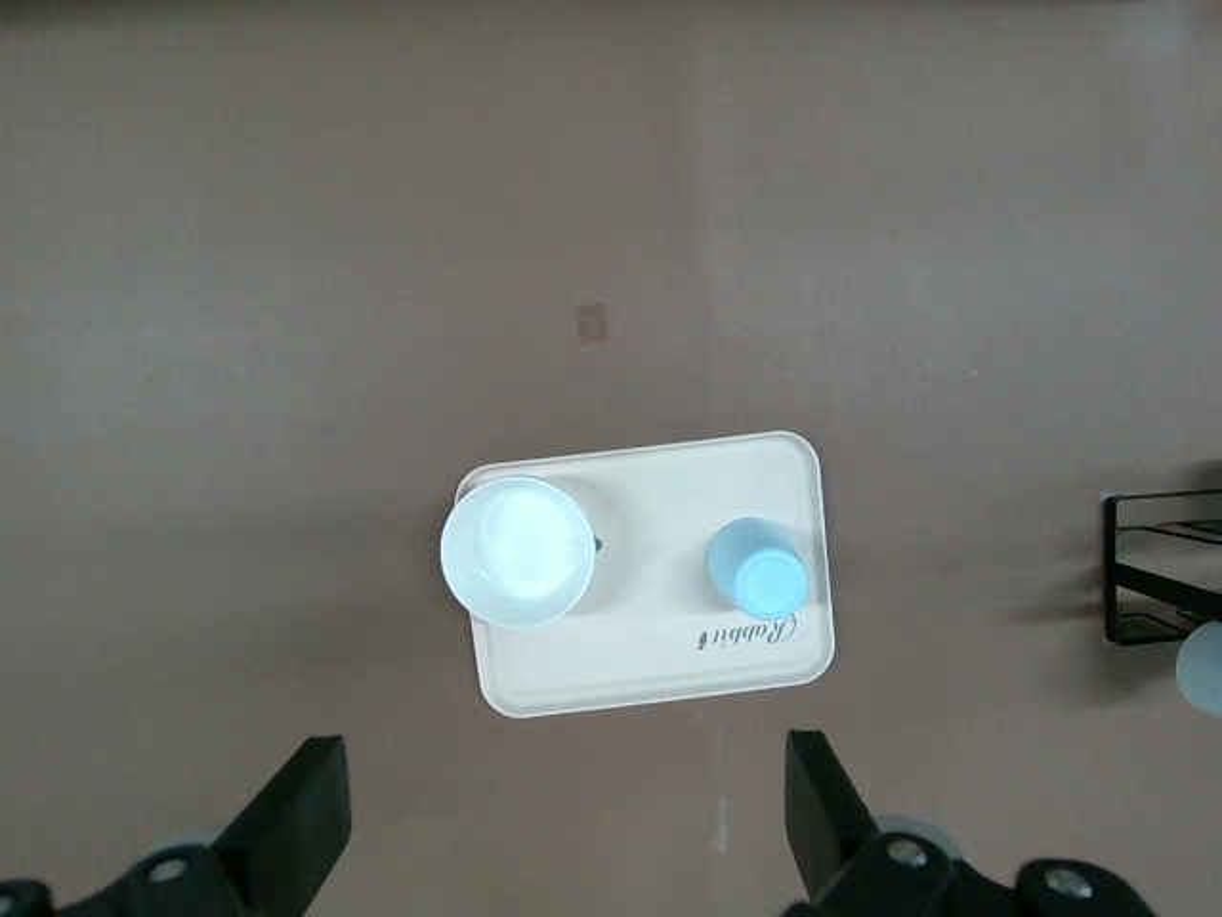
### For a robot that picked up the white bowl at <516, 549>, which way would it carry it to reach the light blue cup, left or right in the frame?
right

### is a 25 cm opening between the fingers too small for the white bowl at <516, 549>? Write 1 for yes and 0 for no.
0

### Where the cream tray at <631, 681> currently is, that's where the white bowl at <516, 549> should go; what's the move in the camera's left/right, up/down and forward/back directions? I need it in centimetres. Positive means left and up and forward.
-9.5, -11.7, 2.9

